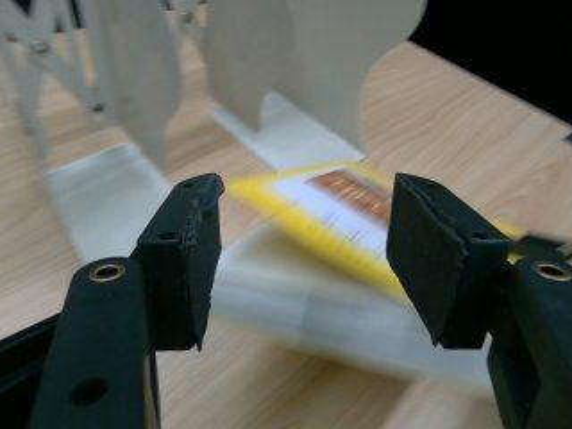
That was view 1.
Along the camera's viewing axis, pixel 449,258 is 3.2in out.
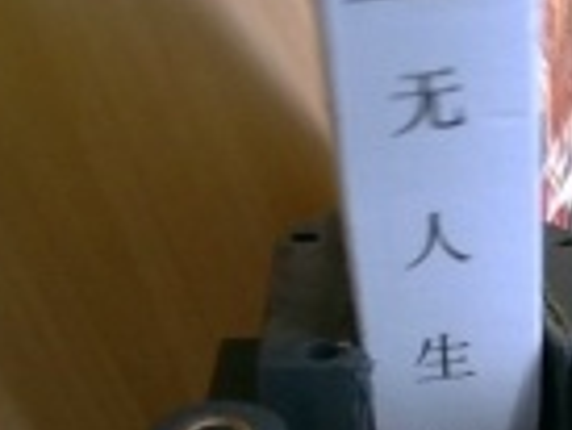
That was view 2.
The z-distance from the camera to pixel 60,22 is 6.3in.
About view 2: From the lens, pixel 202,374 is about 6.1in away.
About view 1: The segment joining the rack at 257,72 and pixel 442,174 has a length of 8.0in.
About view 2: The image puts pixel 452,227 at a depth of 2.9in.
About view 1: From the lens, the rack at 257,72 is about 12.7in away.
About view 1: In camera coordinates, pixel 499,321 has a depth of 3.0in.
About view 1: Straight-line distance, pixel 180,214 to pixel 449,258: 2.3in.
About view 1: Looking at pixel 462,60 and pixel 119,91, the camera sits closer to pixel 119,91.
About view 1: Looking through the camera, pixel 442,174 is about 15.2in away.
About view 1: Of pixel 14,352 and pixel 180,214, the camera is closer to pixel 14,352.
